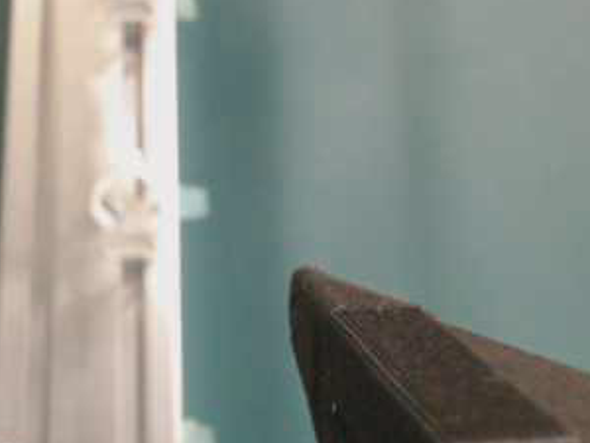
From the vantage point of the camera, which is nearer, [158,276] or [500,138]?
[158,276]

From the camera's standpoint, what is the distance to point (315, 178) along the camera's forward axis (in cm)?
46.1

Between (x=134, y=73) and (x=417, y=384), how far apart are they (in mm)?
361

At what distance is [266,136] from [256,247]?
0.047m

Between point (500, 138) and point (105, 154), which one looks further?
point (500, 138)

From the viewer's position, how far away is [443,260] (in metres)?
0.450

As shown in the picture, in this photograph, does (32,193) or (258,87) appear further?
(258,87)

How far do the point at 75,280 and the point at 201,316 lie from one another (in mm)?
47

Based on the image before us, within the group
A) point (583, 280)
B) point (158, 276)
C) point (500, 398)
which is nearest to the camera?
point (500, 398)

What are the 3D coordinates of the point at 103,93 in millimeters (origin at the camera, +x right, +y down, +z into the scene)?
(-69, -46, 445)

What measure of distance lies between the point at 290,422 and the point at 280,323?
0.117 feet

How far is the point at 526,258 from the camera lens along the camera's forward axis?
1.487ft

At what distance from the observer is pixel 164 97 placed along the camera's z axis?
45.2cm

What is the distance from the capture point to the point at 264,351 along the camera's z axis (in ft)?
1.397

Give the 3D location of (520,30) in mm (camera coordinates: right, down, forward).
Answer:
(88, -75, 503)

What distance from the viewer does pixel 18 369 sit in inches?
15.36

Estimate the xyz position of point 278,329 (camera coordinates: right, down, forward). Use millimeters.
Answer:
(-6, 37, 430)

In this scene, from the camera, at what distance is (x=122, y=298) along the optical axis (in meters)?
0.407

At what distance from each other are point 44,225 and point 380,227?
0.121 meters

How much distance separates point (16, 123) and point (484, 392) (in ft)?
1.168

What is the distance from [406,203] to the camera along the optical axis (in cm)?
45.9

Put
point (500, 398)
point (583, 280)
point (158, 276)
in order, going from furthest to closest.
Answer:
point (583, 280)
point (158, 276)
point (500, 398)

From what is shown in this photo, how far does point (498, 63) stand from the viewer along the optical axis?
1.620 ft
